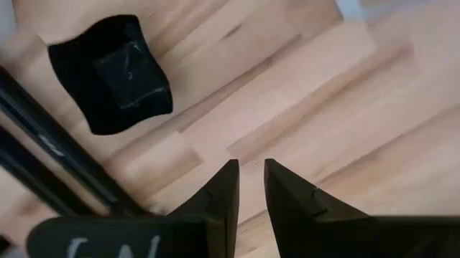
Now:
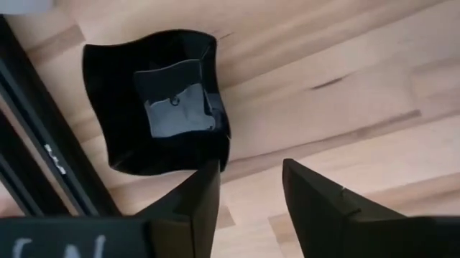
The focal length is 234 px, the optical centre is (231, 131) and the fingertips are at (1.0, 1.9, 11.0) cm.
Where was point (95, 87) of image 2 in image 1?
[68, 81]
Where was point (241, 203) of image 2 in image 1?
[202, 142]
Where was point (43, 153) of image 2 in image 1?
[39, 142]
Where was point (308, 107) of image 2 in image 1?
[225, 53]
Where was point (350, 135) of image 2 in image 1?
[262, 65]
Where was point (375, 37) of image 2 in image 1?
out of view
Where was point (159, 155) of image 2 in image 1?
[127, 120]
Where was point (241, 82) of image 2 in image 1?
[172, 48]
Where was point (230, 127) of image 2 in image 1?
[171, 88]
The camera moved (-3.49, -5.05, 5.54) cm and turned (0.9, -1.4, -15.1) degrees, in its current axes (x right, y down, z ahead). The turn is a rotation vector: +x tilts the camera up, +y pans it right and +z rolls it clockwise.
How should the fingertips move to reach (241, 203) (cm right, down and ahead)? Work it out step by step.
In image 1: (202, 142)
Lens distortion: small
With the camera's turn undone = (202, 142) rotated by (-0.9, 1.4, 15.1) degrees = (205, 138)
Disparity in y = 138 - 203 = -65 px
Pixels from centre = 138 - 131 = 7 px
Depth = (focal length · move down - pixels from centre · move ahead) / disparity = (234 · (-5.05) - 7 · 5.54) / (-65) = (-1181.7 - 38.78) / (-65) = -1220.48 / (-65) = 18.8 cm
Right of the camera ≈ 0.7 cm
Down from the camera ≈ 5.9 cm
Offset = (right, down, depth) - fingertips = (0.7, 5.9, 18.8) - (1.0, 1.9, 11.0) = (-0.3, 4.0, 7.8) cm
Between the fingers? no
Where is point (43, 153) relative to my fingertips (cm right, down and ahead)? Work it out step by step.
In image 1: (39, 142)
Lens distortion: small
With the camera's turn undone = (39, 142) rotated by (-0.9, 1.4, 15.1) degrees = (52, 97)
Disparity in y = 97 - 153 = -56 px
Pixels from centre = 97 - 131 = -34 px
Depth = (focal length · move down - pixels from centre · move ahead) / disparity = (234 · (-5.05) - (-34) · 5.54) / (-56) = (-1181.7 - (-188.36)) / (-56) = -993.34 / (-56) = 17.7 cm
Right of the camera ≈ -14.5 cm
Down from the camera ≈ 1.7 cm
Offset = (right, down, depth) - fingertips = (-14.5, 1.7, 17.7) - (1.0, 1.9, 11.0) = (-15.5, -0.2, 6.7) cm
Between the fingers? no
